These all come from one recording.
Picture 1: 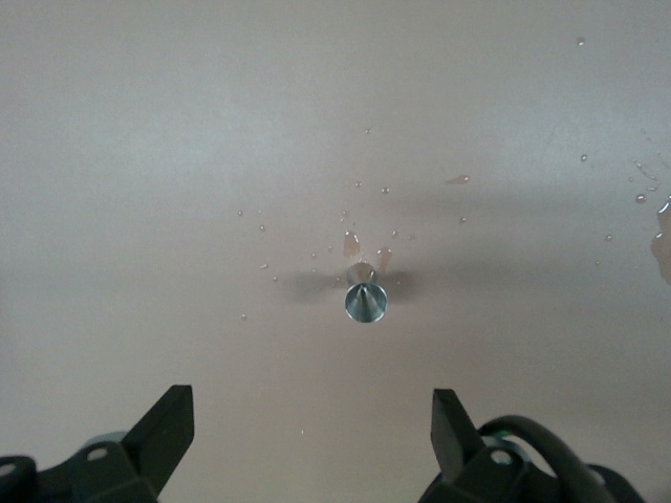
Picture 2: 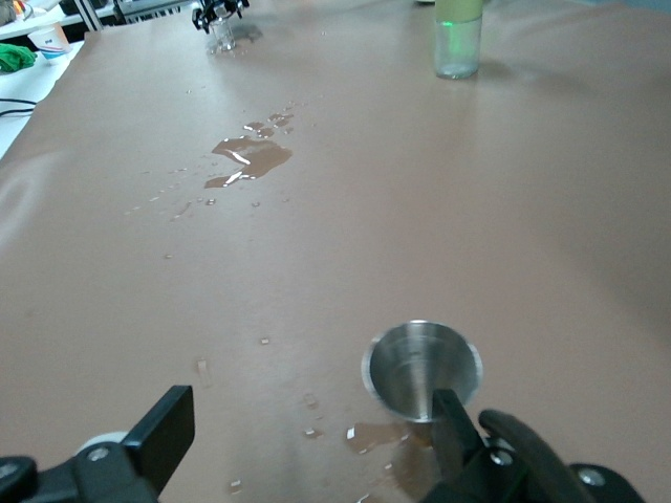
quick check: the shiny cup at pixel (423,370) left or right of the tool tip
Right
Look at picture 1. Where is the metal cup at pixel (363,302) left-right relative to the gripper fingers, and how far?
Right by 39 mm
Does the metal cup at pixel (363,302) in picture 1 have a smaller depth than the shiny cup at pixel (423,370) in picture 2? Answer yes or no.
No
